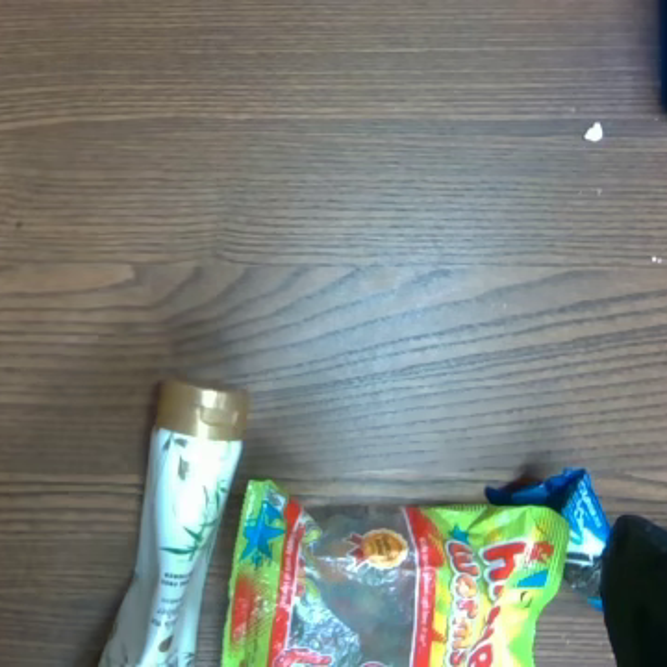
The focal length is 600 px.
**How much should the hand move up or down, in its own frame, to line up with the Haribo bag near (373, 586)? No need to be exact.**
Down by 0.18 m.

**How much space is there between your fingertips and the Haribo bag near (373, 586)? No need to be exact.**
0.24 m.

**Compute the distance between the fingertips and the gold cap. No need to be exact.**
0.21 m.

